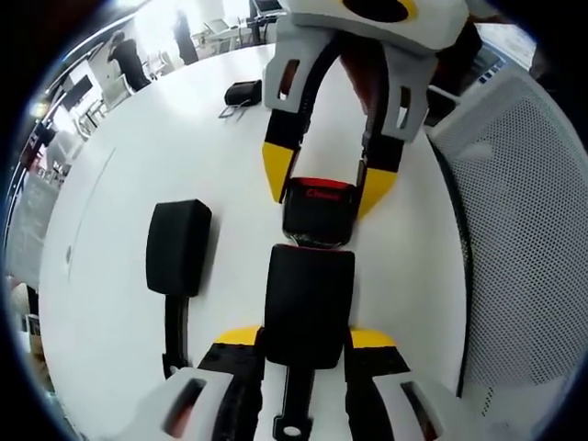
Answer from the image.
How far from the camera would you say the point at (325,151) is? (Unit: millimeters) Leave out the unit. 177
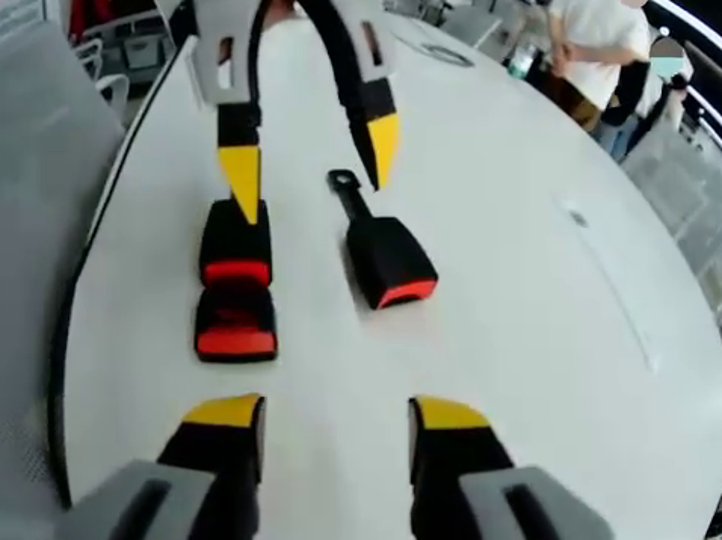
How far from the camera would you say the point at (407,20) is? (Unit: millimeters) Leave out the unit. 1193
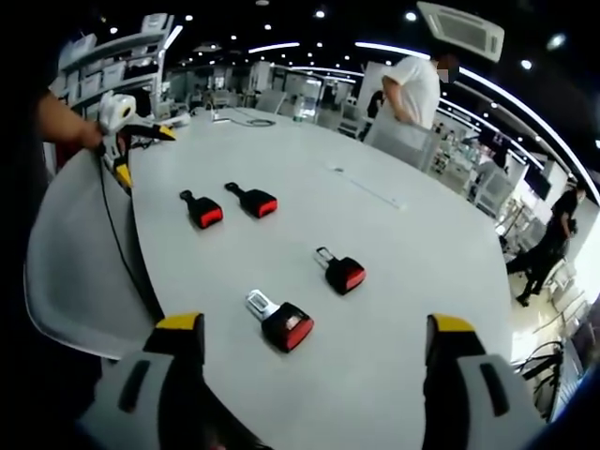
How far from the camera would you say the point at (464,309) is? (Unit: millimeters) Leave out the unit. 286
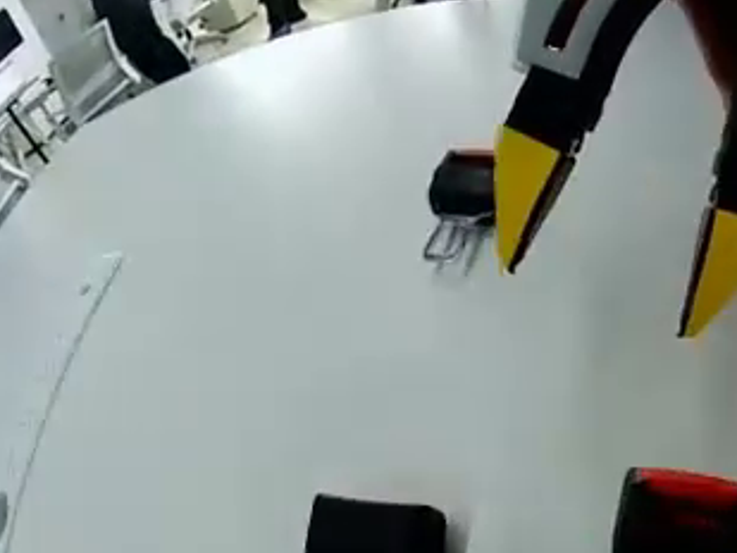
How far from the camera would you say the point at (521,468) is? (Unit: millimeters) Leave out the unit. 189
